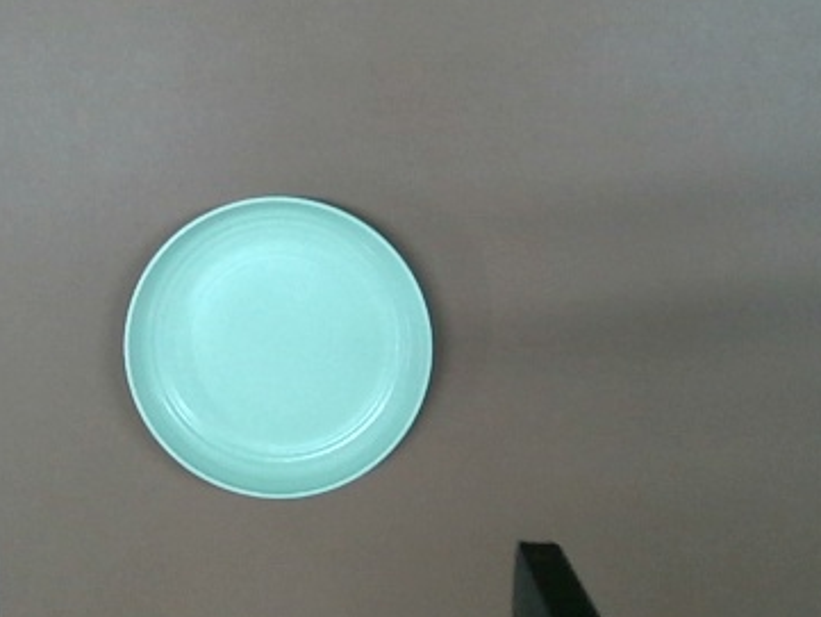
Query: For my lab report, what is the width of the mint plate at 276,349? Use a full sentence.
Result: The physical width of the mint plate at 276,349 comes out to 0.20 m.
